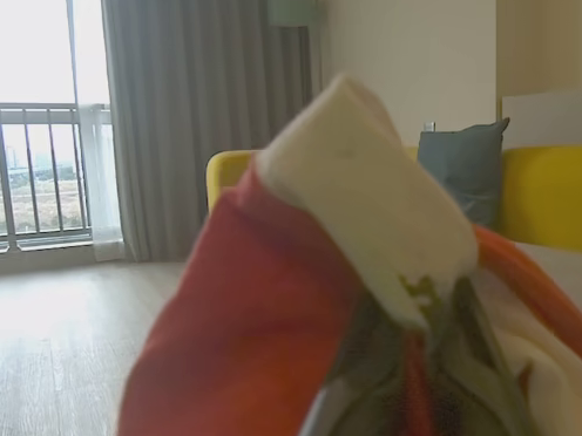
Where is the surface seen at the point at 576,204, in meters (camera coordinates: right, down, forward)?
(0.805, -0.039, 1.511)

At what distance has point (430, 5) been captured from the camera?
2641 mm

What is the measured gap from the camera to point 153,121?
11.614 feet

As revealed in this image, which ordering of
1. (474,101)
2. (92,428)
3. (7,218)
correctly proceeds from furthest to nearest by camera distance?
(7,218) → (474,101) → (92,428)

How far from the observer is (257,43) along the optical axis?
147.34 inches

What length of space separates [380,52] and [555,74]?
1.066 meters

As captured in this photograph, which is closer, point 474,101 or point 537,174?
point 537,174

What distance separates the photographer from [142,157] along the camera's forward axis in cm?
353.4

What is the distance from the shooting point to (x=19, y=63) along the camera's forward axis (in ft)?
10.930

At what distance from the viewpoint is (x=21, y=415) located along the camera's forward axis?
1624mm

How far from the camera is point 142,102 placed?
11.531 ft

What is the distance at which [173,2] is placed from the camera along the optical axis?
11.527ft

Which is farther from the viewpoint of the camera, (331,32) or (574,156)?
(331,32)

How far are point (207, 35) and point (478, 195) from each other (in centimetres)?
233.9

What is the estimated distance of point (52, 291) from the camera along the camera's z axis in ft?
9.544

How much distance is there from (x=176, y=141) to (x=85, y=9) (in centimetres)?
82.8

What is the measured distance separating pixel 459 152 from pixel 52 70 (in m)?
2.404

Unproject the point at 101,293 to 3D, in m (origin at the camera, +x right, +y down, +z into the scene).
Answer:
(-0.809, 0.333, 2.797)

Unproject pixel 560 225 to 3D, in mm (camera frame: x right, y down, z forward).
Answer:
(781, 23, 1567)

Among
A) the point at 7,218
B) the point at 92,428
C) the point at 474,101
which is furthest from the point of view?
the point at 7,218

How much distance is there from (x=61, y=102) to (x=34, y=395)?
2.088 meters

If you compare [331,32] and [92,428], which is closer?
[92,428]

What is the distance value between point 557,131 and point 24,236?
9.210ft
